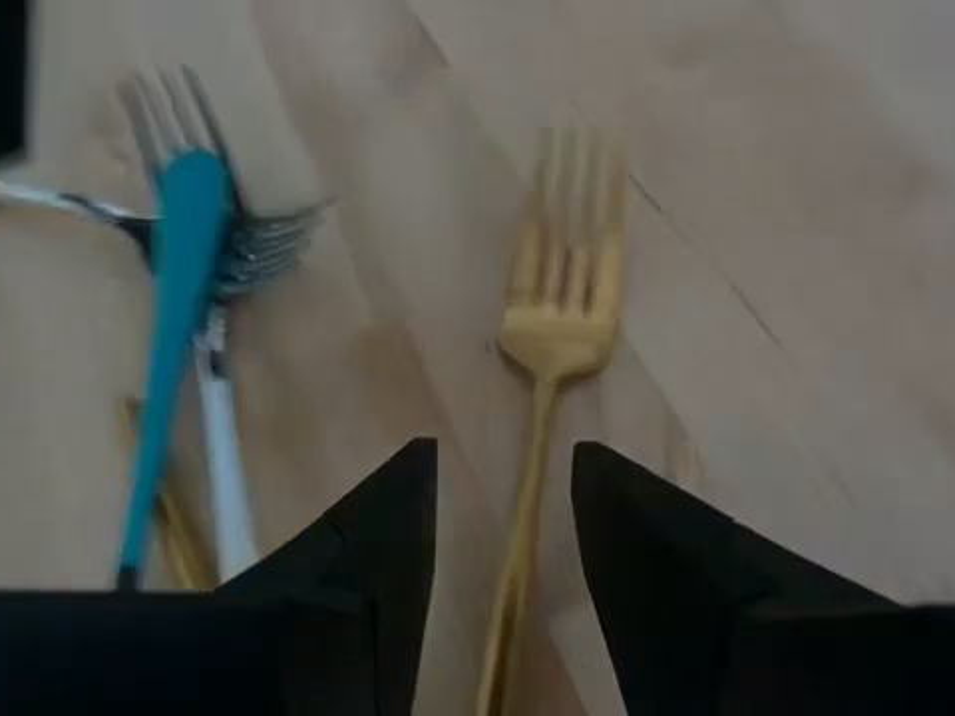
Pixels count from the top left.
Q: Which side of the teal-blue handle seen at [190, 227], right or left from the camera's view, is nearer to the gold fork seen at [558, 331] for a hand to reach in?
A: Right
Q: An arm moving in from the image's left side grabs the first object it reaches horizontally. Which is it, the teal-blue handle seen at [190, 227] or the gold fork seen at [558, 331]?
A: The teal-blue handle
